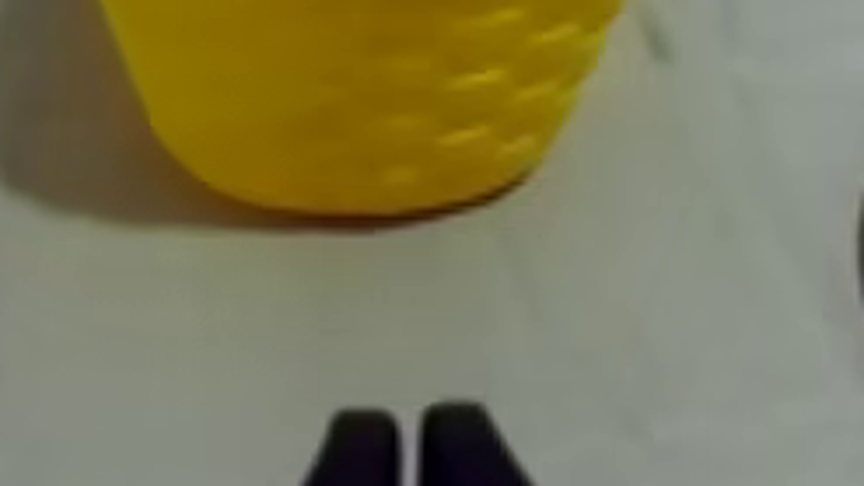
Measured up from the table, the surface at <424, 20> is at 9 centimeters.
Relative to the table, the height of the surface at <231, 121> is 5 centimeters.
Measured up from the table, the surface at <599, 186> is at 0 centimeters.
